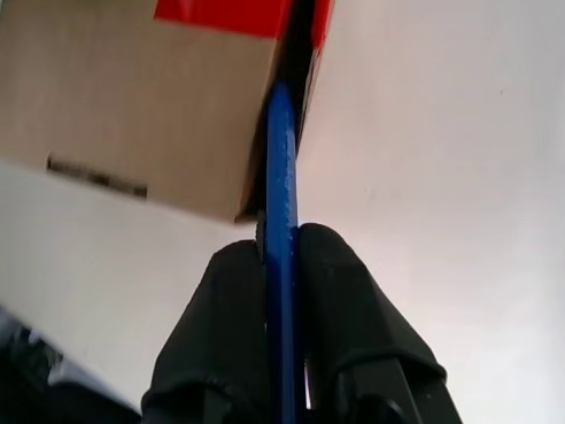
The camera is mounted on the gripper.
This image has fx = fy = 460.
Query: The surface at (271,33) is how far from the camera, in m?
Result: about 0.093 m
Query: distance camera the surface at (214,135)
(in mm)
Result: about 97 mm
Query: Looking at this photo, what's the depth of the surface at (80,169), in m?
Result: about 0.104 m
